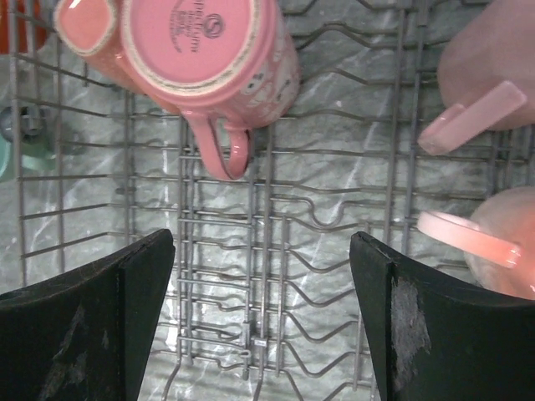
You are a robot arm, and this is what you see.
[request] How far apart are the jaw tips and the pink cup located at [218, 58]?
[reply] Approx. 92 mm
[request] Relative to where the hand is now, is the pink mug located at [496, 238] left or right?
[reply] Right
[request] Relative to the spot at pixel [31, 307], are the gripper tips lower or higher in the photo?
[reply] Higher
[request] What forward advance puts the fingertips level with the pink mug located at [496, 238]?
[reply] Approx. 17 mm
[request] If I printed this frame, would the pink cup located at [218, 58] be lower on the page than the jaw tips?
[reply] No
